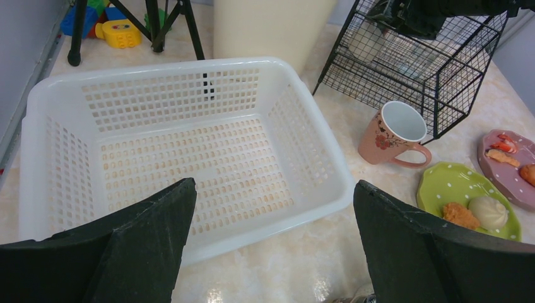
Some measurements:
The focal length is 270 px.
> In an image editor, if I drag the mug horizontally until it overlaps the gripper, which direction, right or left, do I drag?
left
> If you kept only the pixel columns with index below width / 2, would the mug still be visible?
no
